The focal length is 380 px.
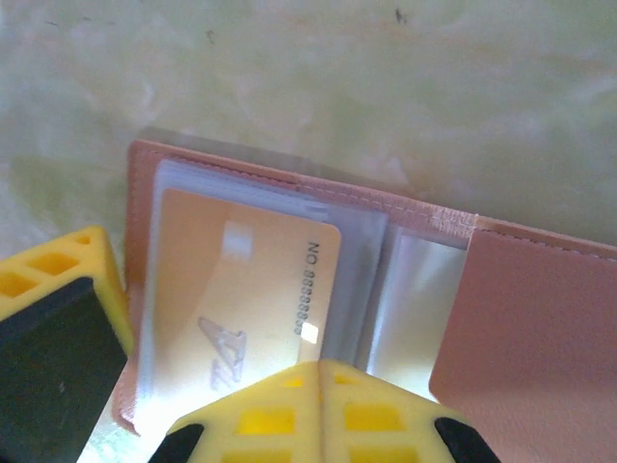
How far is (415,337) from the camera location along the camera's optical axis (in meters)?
0.096

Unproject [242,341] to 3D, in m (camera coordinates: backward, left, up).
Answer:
(-0.107, 0.020, -0.031)

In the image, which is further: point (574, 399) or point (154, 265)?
point (154, 265)

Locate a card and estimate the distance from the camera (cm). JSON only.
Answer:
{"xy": [241, 289], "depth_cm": 10.5}

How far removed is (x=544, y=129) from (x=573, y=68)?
0.013m

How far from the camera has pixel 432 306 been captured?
0.307 feet

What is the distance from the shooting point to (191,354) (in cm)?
11.5

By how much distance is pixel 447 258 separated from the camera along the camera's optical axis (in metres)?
0.090

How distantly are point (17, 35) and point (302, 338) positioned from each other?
0.149 m

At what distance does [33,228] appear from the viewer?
0.149 meters

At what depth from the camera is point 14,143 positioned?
0.146 m

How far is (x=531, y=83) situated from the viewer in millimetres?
79

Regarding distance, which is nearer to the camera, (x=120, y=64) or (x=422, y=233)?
(x=422, y=233)

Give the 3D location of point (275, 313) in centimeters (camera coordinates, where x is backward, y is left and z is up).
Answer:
(-10.2, 1.0, -2.2)

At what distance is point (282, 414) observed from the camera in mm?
71

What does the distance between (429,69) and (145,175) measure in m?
0.091

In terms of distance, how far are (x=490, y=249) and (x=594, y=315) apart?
2.4 centimetres
